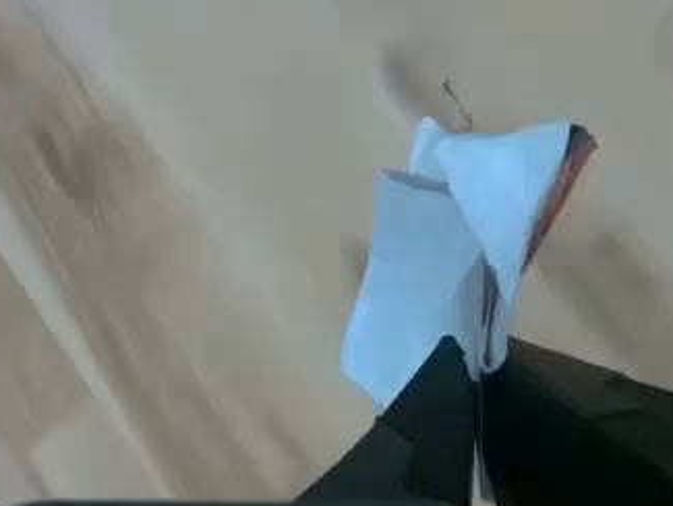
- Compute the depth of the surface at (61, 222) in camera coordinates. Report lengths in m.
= 0.309
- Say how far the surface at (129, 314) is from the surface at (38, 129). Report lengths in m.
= 0.095
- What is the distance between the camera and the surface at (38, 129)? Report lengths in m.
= 0.314
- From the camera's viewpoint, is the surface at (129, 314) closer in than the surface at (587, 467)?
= no
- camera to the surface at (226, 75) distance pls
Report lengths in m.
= 0.281
